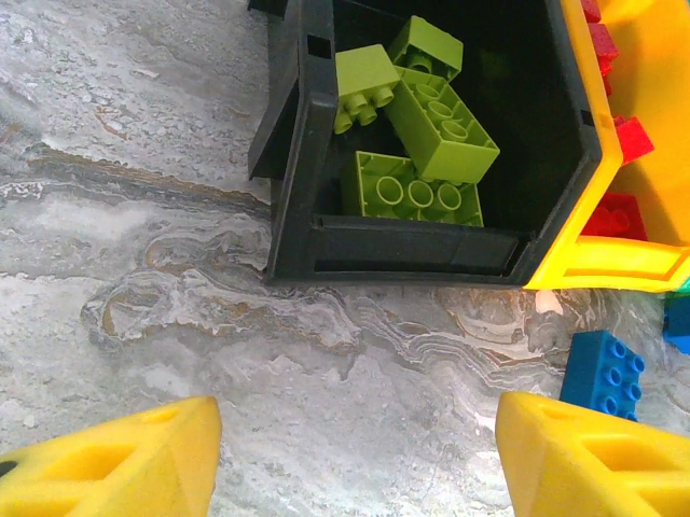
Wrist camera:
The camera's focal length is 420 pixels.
Work out where to send the fingers, relative to themselves, to reach the long lime green lego at (449, 145).
Answer: right by 0.038 metres, up by 0.039 metres and forward by 0.109 metres
Say how far the tool tip is from the small lime green lego at (368, 75).
Answer: roughly 0.144 metres
Sideways distance, fingertips to the blue lego at (602, 371)?
Answer: right by 0.128 metres
How much more forward travel do the fingers need to be level with the blue lego at (602, 371)?
Answer: roughly 0.104 metres
